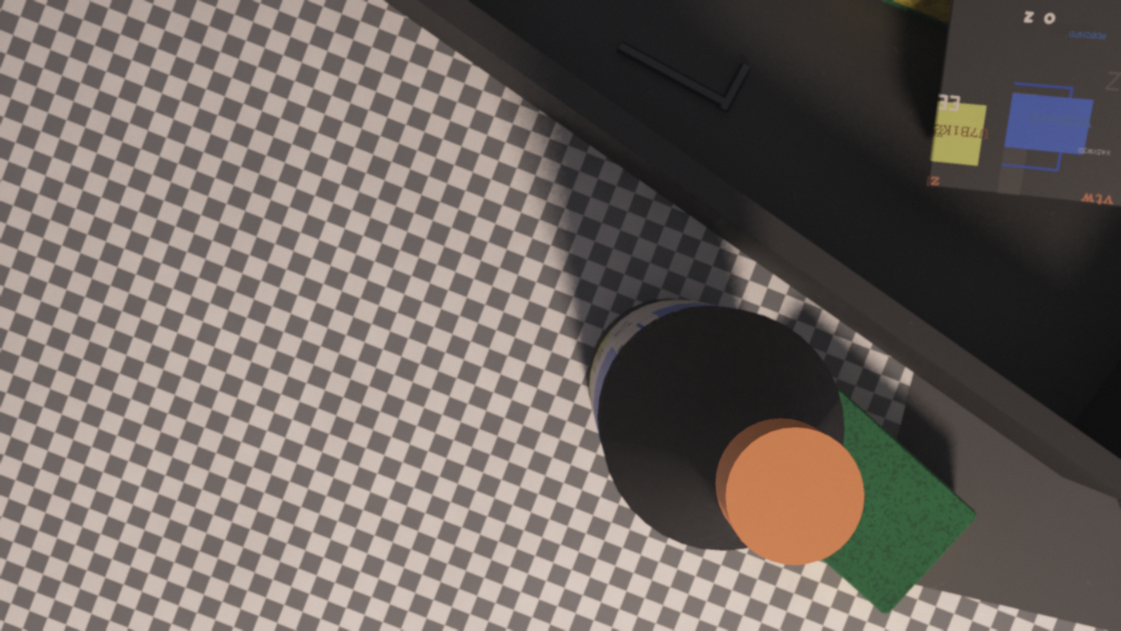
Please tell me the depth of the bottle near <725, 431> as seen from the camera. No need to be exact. That's 0.29 meters.
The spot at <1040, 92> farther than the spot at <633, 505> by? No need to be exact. Something like 0.11 meters.
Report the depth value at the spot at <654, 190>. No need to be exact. The spot at <654, 190> sits about 0.56 meters away.
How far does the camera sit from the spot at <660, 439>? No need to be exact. I'd estimate 0.34 meters.
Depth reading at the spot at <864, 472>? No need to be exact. Approximately 0.53 meters.
